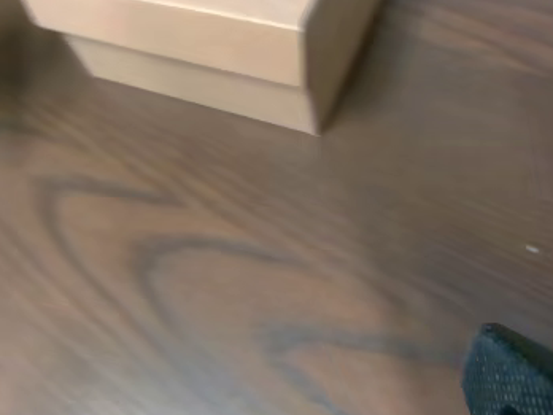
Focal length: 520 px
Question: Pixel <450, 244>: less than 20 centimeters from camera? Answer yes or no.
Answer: no

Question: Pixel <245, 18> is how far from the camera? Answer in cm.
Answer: 25.3

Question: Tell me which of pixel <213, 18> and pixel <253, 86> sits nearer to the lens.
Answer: pixel <213, 18>

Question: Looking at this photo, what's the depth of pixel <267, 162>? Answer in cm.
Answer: 33.8

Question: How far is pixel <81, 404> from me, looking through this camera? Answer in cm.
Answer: 29.0

